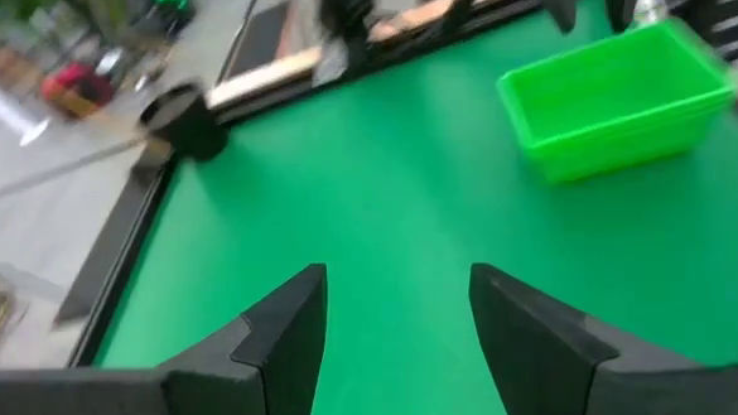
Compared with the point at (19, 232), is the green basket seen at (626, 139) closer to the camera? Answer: Yes
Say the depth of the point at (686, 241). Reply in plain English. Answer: 32.6 cm, roughly.
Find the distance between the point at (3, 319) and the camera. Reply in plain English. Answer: The camera is 226.9 cm from the point at (3, 319).
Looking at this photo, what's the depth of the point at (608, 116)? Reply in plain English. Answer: That's 42.4 cm.
